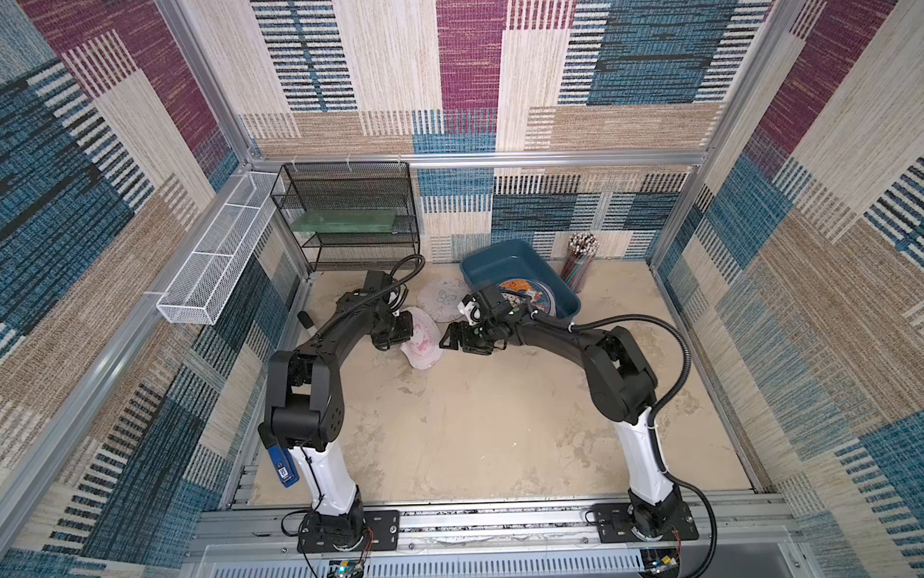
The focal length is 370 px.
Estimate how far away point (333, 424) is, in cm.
51.7
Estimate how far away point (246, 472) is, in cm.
85.4
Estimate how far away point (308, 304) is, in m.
1.167
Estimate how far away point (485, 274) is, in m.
1.211
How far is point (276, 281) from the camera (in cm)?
110.3
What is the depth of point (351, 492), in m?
0.653
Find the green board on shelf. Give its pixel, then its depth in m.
(314, 221), 0.997 m
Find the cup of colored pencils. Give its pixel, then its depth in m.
(583, 245), 1.024 m
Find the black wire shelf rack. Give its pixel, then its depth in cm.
(349, 218), 99.2 cm
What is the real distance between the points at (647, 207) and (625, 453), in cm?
77.6
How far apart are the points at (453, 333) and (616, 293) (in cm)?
58.5
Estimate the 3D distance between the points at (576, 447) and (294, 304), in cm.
95.3
